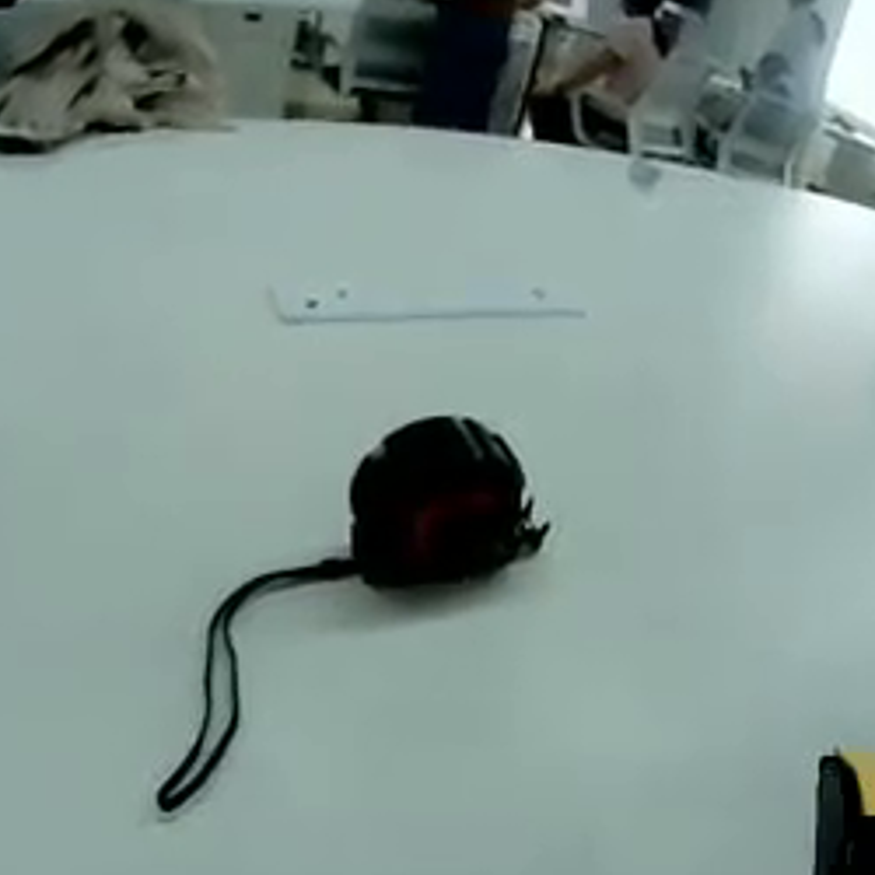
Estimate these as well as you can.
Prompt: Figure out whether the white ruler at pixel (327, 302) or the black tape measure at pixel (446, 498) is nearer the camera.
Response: The black tape measure

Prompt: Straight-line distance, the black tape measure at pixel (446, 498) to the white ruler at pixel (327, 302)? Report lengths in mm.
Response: 310 mm

